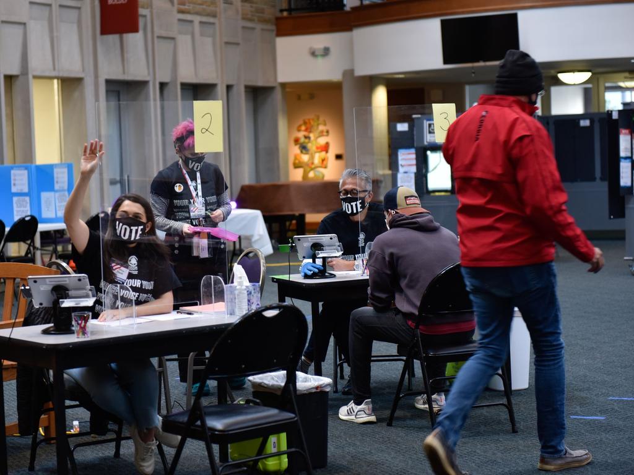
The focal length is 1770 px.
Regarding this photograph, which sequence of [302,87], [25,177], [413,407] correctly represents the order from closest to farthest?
[413,407], [25,177], [302,87]

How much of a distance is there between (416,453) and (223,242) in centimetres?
127

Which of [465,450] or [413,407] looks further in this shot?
[413,407]

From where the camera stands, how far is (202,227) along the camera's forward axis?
26.1 ft

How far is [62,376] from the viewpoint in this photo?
239 inches

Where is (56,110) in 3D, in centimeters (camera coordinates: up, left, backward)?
(165, 338, -2289)

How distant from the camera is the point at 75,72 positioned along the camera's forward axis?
22.4 meters

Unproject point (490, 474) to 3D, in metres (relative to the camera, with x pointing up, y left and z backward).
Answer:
(-0.94, -0.69, -6.98)

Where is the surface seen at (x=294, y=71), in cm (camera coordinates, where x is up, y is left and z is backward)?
(269, 37, -2861)

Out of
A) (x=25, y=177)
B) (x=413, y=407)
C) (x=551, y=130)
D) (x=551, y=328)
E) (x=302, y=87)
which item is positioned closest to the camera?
(x=551, y=328)

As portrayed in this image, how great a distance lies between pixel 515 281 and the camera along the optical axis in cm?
640

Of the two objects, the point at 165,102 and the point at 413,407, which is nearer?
the point at 165,102

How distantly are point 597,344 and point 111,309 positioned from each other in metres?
5.56

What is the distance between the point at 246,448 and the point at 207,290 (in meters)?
0.87

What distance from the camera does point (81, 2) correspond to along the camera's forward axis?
22.5 m

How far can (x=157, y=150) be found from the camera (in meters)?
8.11

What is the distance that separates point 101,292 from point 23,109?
45.5ft

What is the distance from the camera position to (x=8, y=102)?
70.4 feet

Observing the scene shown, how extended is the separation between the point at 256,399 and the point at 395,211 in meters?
1.75

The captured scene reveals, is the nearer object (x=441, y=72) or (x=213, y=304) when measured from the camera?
(x=213, y=304)

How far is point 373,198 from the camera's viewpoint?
470 inches

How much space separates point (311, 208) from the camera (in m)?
25.4

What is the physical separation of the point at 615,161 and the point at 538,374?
12977 mm
